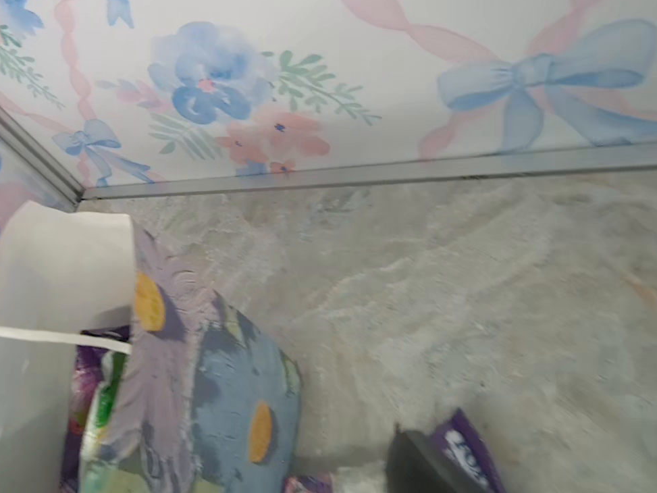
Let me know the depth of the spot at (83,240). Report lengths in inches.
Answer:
11.7 inches.
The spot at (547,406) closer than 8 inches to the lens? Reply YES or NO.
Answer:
NO.
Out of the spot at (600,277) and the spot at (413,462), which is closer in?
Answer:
The spot at (413,462).
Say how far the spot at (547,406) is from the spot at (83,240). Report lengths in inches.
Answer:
13.6 inches.
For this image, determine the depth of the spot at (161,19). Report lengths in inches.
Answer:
17.2 inches.
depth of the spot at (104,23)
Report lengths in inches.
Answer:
17.6 inches.
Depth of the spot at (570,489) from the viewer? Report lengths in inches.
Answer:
14.6 inches.
